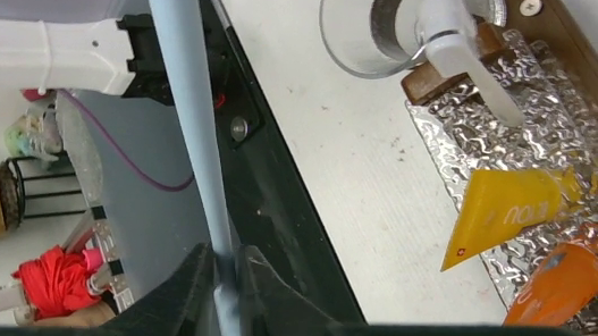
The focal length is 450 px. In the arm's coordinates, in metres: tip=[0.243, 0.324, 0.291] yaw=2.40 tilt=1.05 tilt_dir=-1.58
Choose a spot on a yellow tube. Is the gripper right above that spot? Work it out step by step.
Yellow tube: at (505, 201)
Where the gripper would land: (465, 195)
Gap right in the image: about 0.042 m
Gap up in the image: about 0.009 m
Image right, in the arm's axes = (cos(yaw), sin(yaw)) = (cos(2.40), sin(2.40)) = (-0.737, 0.675)
Image up, in the arm's axes = (-sin(yaw), cos(yaw)) = (-0.675, -0.737)
Move = gap right * image right + gap up * image up = 0.042 * (-0.737, 0.675) + 0.009 * (-0.675, -0.737) = (-0.037, 0.022) m
Goal = tip + move = (0.243, 0.324) + (-0.037, 0.022) = (0.206, 0.346) m
Length of the move = sqrt((-0.037)^2 + 0.022^2) = 0.043 m
Lined up (within 0.02 m)? 0.043 >= 0.02, so no
